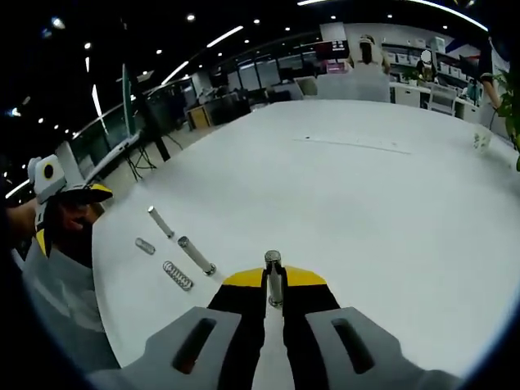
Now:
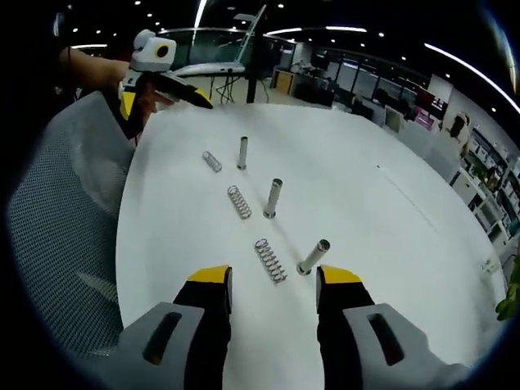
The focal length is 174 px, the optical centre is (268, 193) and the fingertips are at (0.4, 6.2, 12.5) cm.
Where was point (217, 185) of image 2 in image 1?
[157, 268]
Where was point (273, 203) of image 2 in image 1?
[199, 260]
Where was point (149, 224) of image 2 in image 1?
[126, 333]
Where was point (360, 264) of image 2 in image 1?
[335, 242]
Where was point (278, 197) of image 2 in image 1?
[198, 252]
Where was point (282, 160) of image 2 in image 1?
[211, 200]
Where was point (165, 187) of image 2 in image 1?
[121, 293]
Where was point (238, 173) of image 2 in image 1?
[170, 243]
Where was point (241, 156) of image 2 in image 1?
[161, 226]
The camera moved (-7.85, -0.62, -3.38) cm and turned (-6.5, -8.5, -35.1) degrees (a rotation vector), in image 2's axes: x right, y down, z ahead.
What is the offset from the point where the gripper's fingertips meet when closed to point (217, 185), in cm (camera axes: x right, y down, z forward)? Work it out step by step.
Match in image 1: (157, 268)
Lens distortion: too large to triangulate
Depth by eye ~ 25.9 cm
Right of the camera ~ -7.8 cm
Down from the camera ~ -1.1 cm
From the fingertips = (right, down, depth) - fingertips = (-7.8, -1.1, 25.9) - (0.4, 6.2, 12.5) = (-8.2, -7.3, 13.4) cm
Between the fingers? no
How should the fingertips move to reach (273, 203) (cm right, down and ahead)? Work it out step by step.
Match in image 1: (199, 260)
Lens distortion: too large to triangulate
Depth by eye ~ 21.3 cm
Right of the camera = (x - centre x) * depth / focal length = (273 - 268) * 21.3 / 174 = 0.6 cm
Down from the camera = (y - centre y) * depth / focal length = (203 - 193) * 21.3 / 174 = 1.2 cm
From the fingertips = (right, down, depth) - fingertips = (0.6, 1.2, 21.3) - (0.4, 6.2, 12.5) = (0.2, -5.0, 8.8) cm
Between the fingers? no
